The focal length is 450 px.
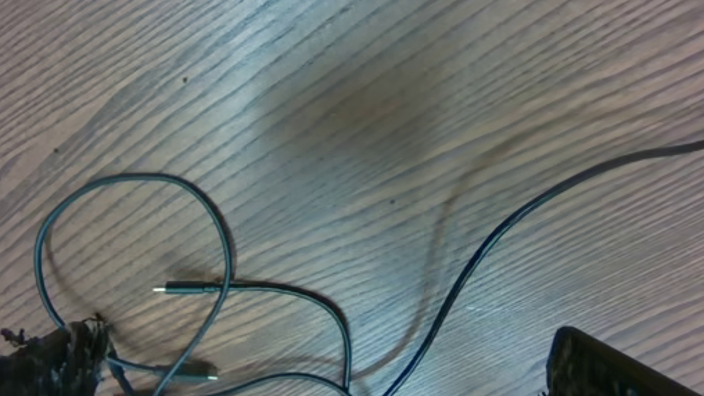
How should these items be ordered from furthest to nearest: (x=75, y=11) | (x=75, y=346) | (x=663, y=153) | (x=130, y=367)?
(x=130, y=367) → (x=663, y=153) → (x=75, y=11) → (x=75, y=346)

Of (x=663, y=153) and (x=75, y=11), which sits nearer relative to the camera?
(x=75, y=11)

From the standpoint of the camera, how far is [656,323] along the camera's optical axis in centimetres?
30.4

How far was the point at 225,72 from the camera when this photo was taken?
247 mm

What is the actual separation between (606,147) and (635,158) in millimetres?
19

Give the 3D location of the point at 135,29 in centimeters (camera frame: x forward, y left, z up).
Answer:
(23.8, 11.9, 9.3)

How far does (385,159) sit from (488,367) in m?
0.162

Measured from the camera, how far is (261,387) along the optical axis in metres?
0.314

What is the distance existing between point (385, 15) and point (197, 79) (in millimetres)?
110

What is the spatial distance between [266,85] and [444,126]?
0.341 feet

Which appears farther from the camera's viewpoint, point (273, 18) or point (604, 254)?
point (604, 254)

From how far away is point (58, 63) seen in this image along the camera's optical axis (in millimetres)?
242

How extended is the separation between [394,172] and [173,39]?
14.5 centimetres

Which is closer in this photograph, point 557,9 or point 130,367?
point 557,9

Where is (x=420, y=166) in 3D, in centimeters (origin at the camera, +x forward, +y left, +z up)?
(26.7, -4.0, 1.9)

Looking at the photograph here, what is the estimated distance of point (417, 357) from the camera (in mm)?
302

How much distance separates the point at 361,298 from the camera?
11.55 inches

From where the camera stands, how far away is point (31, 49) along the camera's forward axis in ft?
0.784

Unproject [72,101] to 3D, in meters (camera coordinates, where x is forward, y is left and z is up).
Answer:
(0.249, 0.161, 0.055)

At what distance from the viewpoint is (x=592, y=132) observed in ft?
0.866

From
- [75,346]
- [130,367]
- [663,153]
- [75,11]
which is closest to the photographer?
[75,346]

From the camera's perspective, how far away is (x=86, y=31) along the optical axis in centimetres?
23.7

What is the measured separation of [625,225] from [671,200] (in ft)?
0.097
